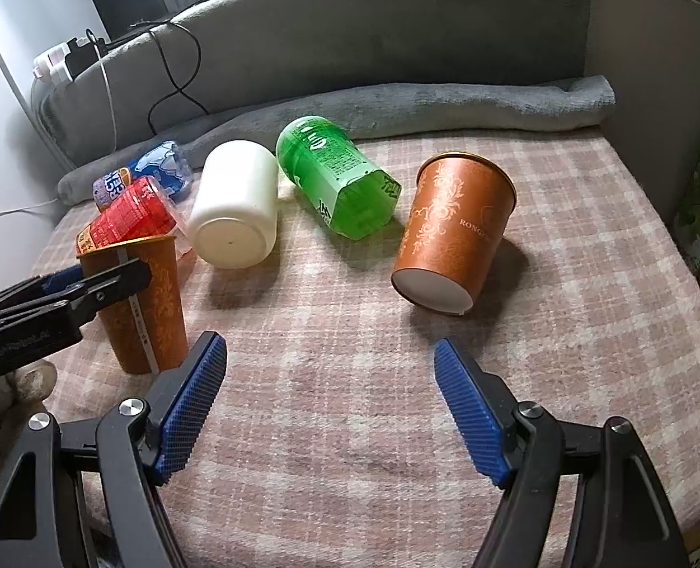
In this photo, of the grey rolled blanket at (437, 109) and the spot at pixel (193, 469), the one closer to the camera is the spot at pixel (193, 469).
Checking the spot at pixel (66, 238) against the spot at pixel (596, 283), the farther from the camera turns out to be the spot at pixel (66, 238).
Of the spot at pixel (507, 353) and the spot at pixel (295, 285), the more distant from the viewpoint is the spot at pixel (295, 285).
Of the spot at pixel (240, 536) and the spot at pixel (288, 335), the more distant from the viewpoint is the spot at pixel (288, 335).
